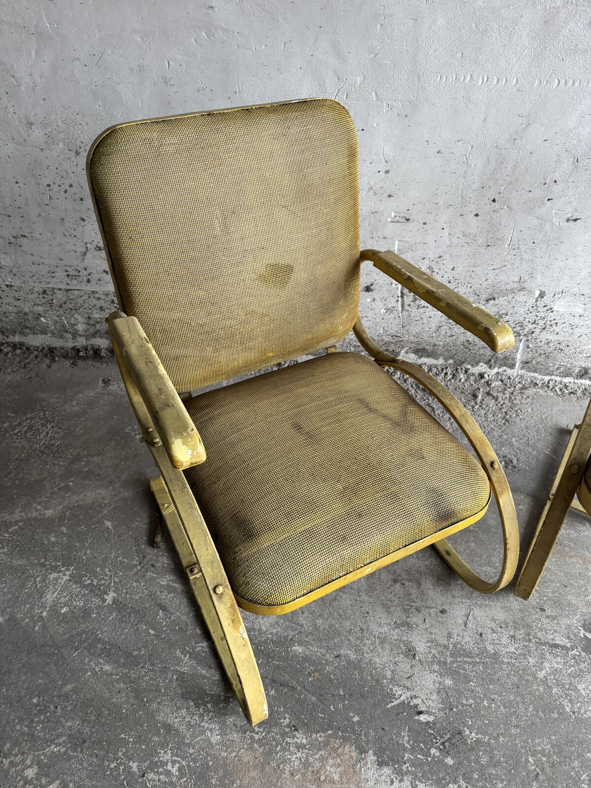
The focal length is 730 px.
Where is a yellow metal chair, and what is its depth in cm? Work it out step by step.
Location: (286, 429)
Opposite edges: (196, 117), (347, 581)
Apparent size = sqrt((347 - 196)^2 + (581 - 117)^2) = 488 px
Physical size: about 83.5 cm
Depth = focal length * physical size / apparent size = 730 * 83.5 / 488 = 124.9 cm
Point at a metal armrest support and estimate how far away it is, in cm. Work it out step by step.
Location: (480, 454)
Opposite edges: (358, 317), (511, 577)
Apparent size = sqrt((511 - 358)^2 + (577 - 317)^2) = 302 px
Physical size: about 54.6 cm
Depth = focal length * physical size / apparent size = 730 * 54.6 / 302 = 132.0 cm
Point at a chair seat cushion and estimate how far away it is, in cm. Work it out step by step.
Location: (325, 476)
Opposite edges: (195, 492), (471, 455)
Apparent size = sqrt((471 - 195)^2 + (492 - 455)^2) = 278 px
Physical size: about 46.0 cm
Depth = focal length * physical size / apparent size = 730 * 46.0 / 278 = 120.8 cm
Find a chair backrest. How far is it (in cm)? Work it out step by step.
Location: (233, 233)
Opposite edges: (226, 110), (240, 373)
Apparent size = sqrt((240 - 226)^2 + (373 - 110)^2) = 263 px
Physical size: about 46.4 cm
Depth = focal length * physical size / apparent size = 730 * 46.4 / 263 = 128.8 cm
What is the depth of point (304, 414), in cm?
130.4
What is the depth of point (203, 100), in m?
1.624
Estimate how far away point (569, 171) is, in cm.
168.7
